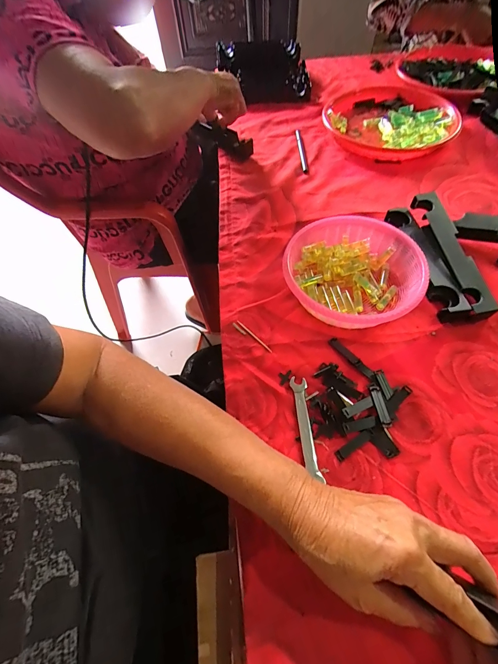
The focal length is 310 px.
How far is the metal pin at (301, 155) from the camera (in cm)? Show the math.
Edge pixels: (297, 129), (306, 174)
Real size ≈ 8.9 cm
Size in the image = √((306 - 297)² + (174 - 129)²) = 46 px
Depth = focal length × real size / size in the image = 310 × 8.9 / 46 = 60.0 cm
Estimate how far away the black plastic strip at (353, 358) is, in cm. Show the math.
Edge pixels: (329, 339), (371, 377)
Real size ≈ 6.7 cm
Size in the image = √((371 - 329)² + (377 - 339)²) = 57 px
Depth = focal length × real size / size in the image = 310 × 6.7 / 57 = 36.4 cm
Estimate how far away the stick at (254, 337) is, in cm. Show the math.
Edge pixels: (238, 322), (271, 352)
Real size ≈ 5.6 cm
Size in the image = √((271 - 238)² + (352 - 322)²) = 45 px
Depth = focal length × real size / size in the image = 310 × 5.6 / 45 = 38.6 cm
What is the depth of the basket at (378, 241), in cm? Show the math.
Edge pixels: (282, 272), (429, 273)
Real size ≈ 19.2 cm
Size in the image = √((429 - 282)² + (273 - 272)²) = 147 px
Depth = focal length × real size / size in the image = 310 × 19.2 / 147 = 40.5 cm
